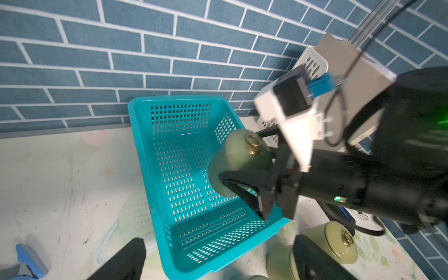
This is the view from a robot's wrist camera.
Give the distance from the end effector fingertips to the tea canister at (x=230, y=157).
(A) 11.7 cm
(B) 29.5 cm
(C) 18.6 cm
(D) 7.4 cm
(A)
